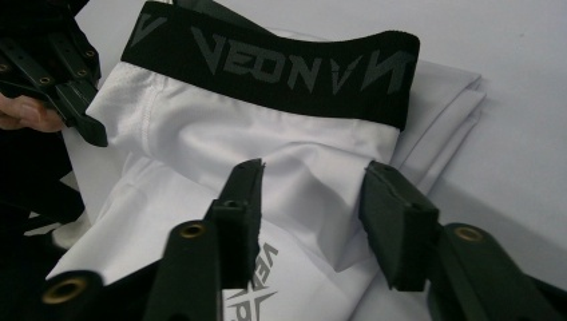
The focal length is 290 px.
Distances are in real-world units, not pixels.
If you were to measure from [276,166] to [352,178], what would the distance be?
1.39 inches

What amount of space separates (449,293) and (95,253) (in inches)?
8.46

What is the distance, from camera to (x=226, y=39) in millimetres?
149

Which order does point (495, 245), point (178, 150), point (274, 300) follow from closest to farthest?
1. point (495, 245)
2. point (274, 300)
3. point (178, 150)

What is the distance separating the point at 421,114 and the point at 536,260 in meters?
0.067

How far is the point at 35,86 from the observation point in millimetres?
177

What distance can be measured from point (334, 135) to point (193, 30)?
0.095 metres

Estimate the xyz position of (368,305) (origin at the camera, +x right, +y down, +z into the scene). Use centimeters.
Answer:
(3.4, 5.8, 11.5)

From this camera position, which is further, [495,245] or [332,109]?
[332,109]

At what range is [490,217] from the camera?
108mm

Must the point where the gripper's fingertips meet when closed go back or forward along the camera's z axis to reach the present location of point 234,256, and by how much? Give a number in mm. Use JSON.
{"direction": "back", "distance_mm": 39}

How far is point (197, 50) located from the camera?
0.499ft

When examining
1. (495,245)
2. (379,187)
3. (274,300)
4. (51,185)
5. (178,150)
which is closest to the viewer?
(495,245)

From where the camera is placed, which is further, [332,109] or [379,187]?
[332,109]

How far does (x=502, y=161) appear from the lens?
0.114 m

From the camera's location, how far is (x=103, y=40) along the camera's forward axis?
0.384m

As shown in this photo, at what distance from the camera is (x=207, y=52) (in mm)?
152

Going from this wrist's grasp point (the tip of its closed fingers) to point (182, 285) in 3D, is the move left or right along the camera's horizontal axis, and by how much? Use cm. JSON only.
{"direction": "left", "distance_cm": 2.7}

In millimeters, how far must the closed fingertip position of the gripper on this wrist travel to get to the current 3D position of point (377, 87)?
46

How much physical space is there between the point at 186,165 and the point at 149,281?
112 mm

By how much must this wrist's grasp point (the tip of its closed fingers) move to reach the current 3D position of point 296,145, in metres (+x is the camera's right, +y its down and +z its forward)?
(-0.003, -0.015, 0.007)

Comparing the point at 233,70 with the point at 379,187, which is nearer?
the point at 379,187

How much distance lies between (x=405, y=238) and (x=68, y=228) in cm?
43.5

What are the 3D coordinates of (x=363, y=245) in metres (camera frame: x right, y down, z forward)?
(0.028, 0.030, 0.102)

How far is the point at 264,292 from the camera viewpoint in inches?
5.45

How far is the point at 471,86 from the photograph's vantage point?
0.130 metres

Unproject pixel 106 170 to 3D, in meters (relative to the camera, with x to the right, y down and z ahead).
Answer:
(-0.155, 0.008, 0.254)
